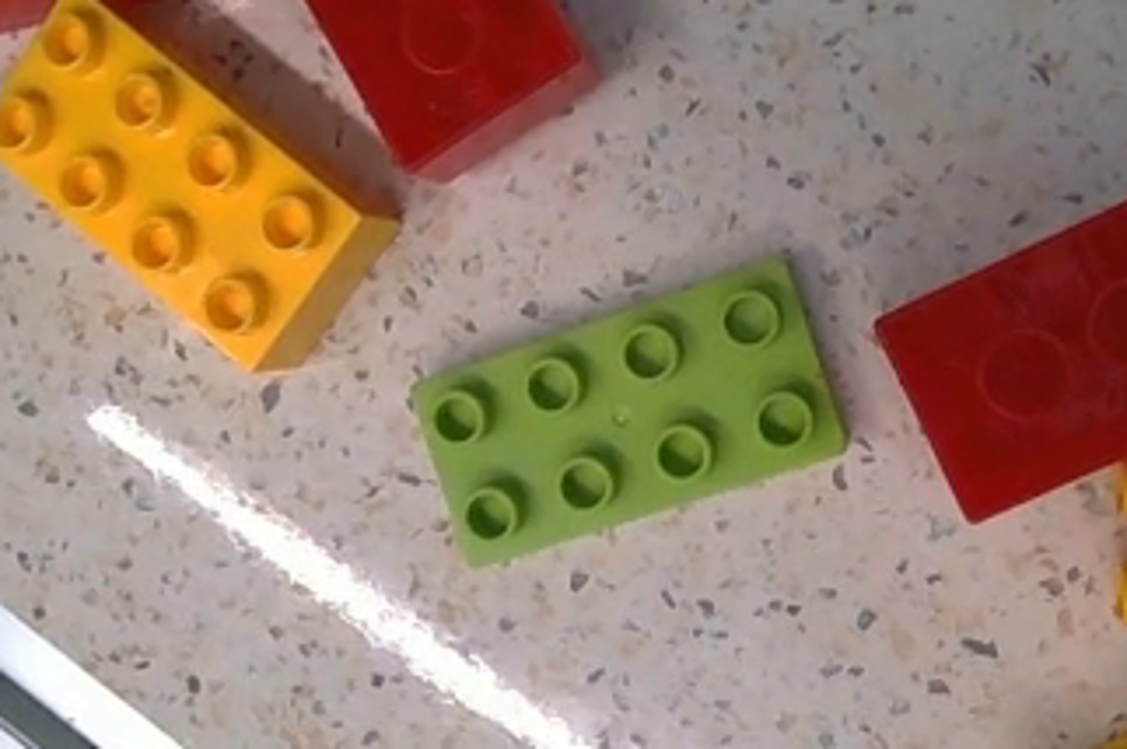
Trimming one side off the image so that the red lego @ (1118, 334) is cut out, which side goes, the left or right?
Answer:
Right.
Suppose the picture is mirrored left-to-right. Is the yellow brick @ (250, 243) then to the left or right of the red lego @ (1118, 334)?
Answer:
Right.
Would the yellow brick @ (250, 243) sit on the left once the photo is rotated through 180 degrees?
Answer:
No.
